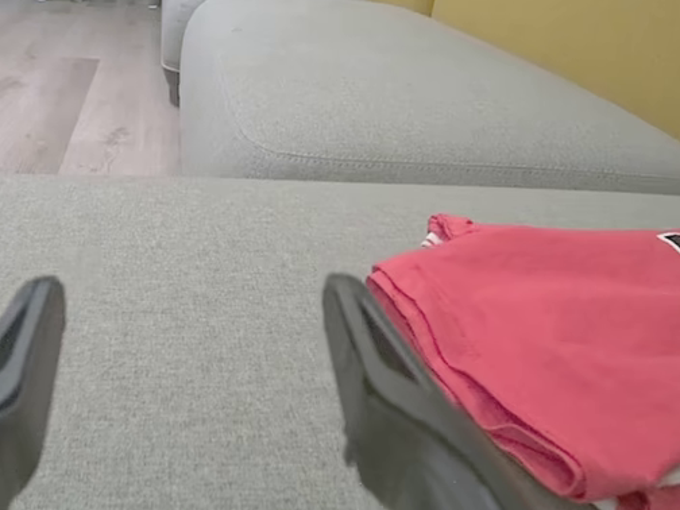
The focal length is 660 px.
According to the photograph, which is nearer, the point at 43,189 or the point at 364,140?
the point at 43,189

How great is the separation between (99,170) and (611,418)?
129.1 centimetres

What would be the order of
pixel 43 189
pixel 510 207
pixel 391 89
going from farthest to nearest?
1. pixel 391 89
2. pixel 510 207
3. pixel 43 189

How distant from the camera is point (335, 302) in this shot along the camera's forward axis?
0.331ft

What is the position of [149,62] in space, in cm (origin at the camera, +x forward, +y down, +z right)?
(224.4, -68.5, -66.7)

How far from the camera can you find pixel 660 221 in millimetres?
489

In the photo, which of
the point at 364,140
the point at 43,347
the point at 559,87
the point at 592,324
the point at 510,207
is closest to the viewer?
the point at 43,347

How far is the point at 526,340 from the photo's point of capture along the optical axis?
277mm

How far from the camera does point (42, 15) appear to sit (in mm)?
2799

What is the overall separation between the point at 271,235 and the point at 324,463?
16.4 centimetres

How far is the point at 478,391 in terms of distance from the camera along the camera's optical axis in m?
0.262

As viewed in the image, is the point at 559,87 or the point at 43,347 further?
the point at 559,87

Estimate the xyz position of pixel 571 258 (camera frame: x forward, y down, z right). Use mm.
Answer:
(330, 1, 103)

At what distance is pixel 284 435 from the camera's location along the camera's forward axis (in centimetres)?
23.8

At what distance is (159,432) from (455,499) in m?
0.176

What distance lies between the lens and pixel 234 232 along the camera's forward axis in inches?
14.44

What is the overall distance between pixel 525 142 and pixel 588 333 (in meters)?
0.483

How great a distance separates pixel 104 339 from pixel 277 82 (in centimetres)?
59.0

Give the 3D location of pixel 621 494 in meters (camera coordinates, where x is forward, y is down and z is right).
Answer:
(0.230, 0.075, 0.086)

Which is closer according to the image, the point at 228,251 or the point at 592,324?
the point at 592,324

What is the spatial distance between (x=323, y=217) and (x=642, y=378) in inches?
7.98

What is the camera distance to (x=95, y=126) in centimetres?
158.5

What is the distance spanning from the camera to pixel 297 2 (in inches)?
53.53
